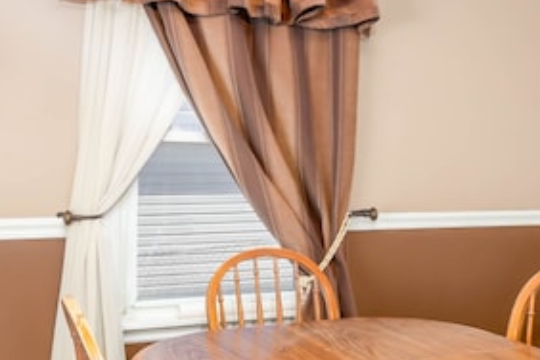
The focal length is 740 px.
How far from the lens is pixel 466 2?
10.2 ft

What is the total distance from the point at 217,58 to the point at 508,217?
1.48 m

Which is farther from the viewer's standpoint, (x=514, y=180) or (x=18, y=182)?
(x=514, y=180)

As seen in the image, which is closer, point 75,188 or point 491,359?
point 491,359

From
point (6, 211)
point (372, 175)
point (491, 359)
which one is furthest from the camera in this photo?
point (372, 175)

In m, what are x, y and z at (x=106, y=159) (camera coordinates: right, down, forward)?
(-0.55, -0.07, 2.49)

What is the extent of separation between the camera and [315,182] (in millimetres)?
2745

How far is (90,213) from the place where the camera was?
2.47 meters

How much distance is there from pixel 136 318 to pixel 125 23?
3.36ft

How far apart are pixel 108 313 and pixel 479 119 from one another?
1742 millimetres

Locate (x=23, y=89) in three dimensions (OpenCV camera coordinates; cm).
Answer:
(-81, -30, 245)

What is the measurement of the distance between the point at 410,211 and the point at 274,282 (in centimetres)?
72

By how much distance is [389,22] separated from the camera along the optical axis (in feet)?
9.80

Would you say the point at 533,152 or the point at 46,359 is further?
the point at 533,152

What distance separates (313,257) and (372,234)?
35 centimetres

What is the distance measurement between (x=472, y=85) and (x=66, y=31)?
168cm

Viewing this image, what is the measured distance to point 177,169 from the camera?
2.78m

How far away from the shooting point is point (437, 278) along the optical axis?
3062mm

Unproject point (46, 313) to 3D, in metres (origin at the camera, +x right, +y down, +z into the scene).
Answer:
(-0.74, 0.44, 2.48)

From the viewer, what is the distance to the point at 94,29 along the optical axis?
2511 mm

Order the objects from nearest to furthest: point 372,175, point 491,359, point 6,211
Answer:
1. point 491,359
2. point 6,211
3. point 372,175

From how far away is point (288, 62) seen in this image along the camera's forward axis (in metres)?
2.72

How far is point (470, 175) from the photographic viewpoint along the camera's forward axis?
3145 millimetres
